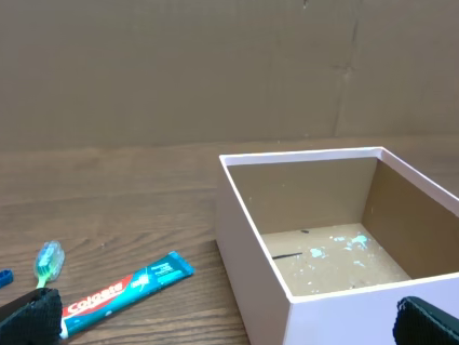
- Estimate how far from the lens the box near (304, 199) is.
- 15.5 in
- how far left-right is the box relative to the hand
- 3.4 in right
